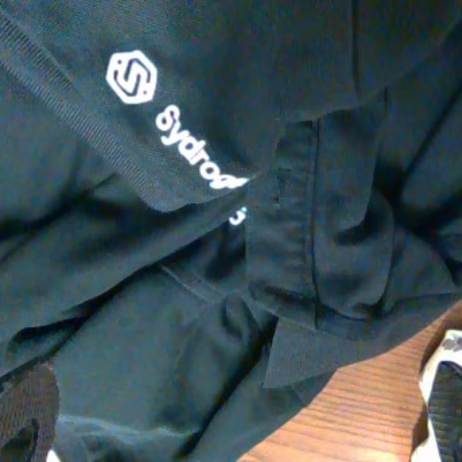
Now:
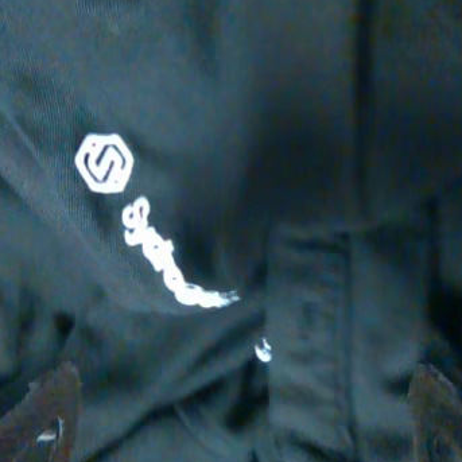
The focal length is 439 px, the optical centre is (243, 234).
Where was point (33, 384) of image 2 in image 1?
on the gripper
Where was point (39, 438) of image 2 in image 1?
on the gripper
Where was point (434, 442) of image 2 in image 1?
on the gripper
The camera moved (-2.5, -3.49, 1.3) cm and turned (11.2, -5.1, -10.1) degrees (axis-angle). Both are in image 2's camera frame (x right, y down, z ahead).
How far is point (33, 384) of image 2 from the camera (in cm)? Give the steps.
Same point in image 1: it moves with the camera, so can't triangulate
Estimated depth ≈ 7.7 cm
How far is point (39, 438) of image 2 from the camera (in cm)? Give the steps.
Same point in image 1: it moves with the camera, so can't triangulate
Estimated depth ≈ 8.0 cm
